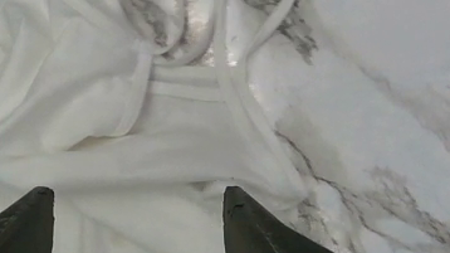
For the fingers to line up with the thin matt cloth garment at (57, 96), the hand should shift 5.2 cm to the left.
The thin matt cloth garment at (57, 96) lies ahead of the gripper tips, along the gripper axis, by 12.5 cm.
